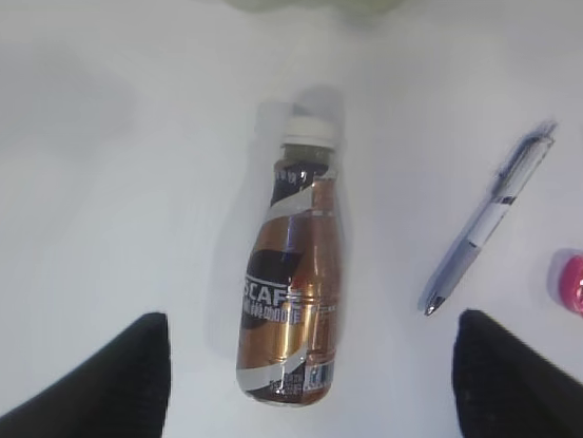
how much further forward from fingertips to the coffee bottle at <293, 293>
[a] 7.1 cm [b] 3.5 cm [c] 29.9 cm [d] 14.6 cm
d
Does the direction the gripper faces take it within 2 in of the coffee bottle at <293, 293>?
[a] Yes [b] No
b
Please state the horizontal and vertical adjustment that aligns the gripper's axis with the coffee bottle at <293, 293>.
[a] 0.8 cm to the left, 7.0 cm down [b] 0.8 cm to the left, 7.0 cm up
a
